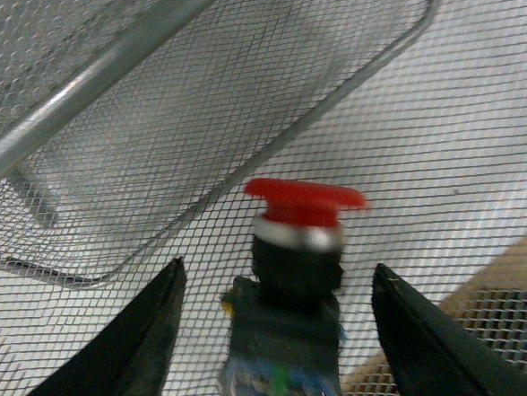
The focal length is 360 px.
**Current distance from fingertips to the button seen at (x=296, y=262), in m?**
0.007 m

